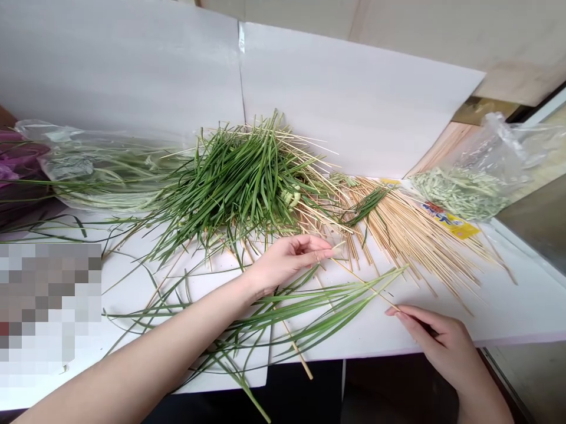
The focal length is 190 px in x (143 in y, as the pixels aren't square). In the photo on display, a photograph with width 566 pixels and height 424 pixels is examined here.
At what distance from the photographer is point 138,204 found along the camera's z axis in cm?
41.6

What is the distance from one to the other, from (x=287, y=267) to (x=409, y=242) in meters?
0.305

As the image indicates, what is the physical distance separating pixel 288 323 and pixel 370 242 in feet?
0.807

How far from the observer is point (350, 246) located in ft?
1.203

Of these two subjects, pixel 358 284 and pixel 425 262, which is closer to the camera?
pixel 358 284

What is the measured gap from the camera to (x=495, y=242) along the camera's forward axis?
37.9cm

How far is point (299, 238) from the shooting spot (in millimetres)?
265

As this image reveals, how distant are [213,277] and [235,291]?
115 millimetres

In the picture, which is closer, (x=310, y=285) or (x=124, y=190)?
(x=310, y=285)

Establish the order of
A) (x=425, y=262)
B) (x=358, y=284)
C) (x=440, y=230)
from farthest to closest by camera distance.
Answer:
(x=440, y=230), (x=425, y=262), (x=358, y=284)

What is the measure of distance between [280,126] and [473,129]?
51.7 cm

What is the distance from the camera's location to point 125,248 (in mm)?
355

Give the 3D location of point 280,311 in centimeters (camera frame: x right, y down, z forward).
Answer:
(-0.2, 17.9, 25.4)

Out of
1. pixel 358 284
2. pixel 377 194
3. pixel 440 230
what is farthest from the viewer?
pixel 377 194

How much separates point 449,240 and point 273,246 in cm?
41.2

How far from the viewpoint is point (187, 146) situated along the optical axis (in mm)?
492

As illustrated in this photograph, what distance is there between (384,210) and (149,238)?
497 mm

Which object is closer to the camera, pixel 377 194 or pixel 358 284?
pixel 358 284

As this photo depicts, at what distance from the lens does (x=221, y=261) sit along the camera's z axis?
0.333 m

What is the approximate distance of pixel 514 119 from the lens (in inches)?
15.68

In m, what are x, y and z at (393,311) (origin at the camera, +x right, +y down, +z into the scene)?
(0.156, 0.186, 0.240)

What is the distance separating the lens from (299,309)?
0.831ft

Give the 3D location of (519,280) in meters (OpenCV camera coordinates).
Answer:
(0.478, 0.184, 0.305)
